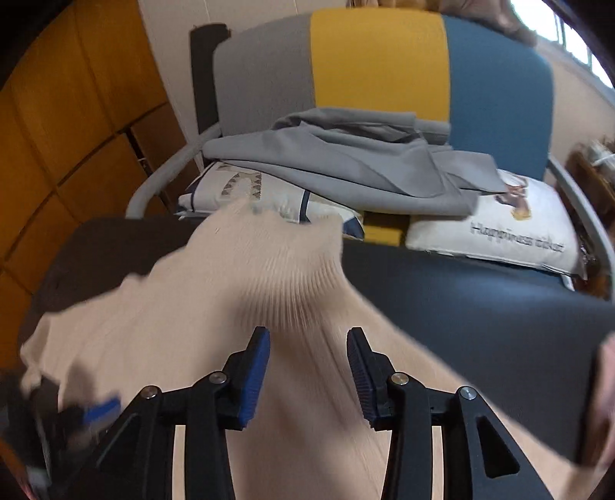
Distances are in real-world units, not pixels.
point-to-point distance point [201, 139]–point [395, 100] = 62.2 cm
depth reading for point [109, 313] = 23.3 cm
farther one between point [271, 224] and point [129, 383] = point [271, 224]
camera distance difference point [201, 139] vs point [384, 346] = 50.0 cm
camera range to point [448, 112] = 44.1 cm
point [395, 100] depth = 47.9 cm
